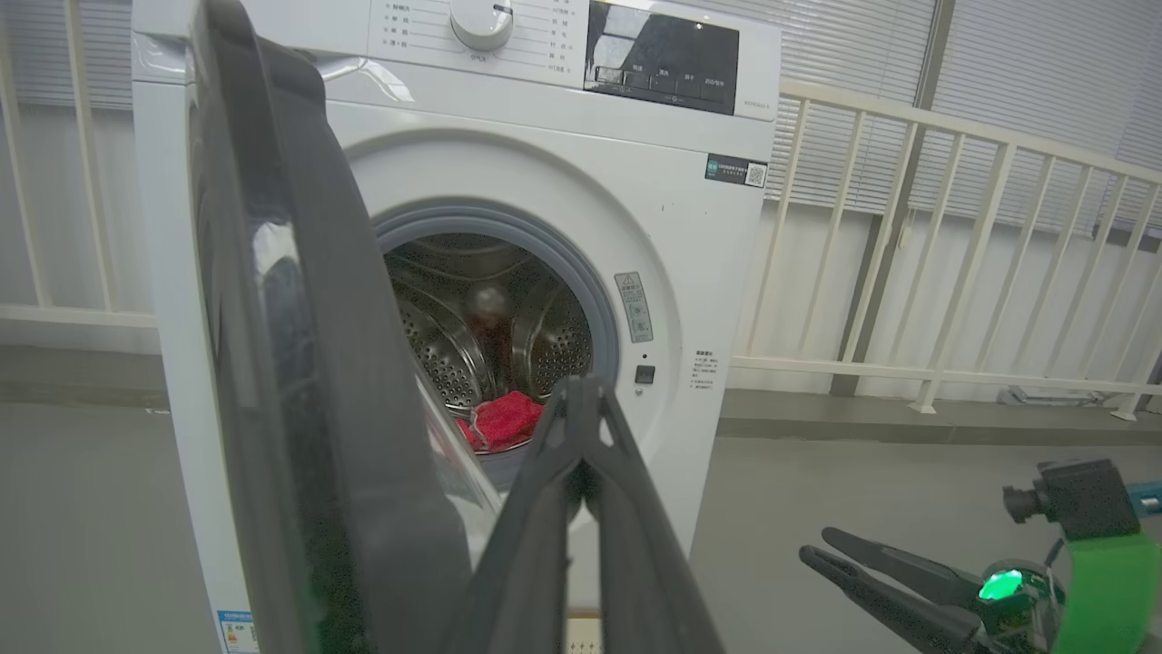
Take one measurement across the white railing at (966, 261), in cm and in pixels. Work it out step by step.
Physical size ≈ 89.0 cm
Endpoints: (943, 383), (992, 127)
Apparent size = √((992 − 943)² + (383 − 127)²) = 261 px
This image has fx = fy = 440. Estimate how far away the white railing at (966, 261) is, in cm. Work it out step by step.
Distance from the camera = focal length × physical size / apparent size = 440 × 89.0 / 261 = 150.0 cm
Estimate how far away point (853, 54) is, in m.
1.37
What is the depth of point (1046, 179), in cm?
143.0
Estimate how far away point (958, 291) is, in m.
1.56
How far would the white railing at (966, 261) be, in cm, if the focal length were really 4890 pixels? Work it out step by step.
Distance from the camera = focal length × physical size / apparent size = 4890 × 89.0 / 261 = 1667.5 cm
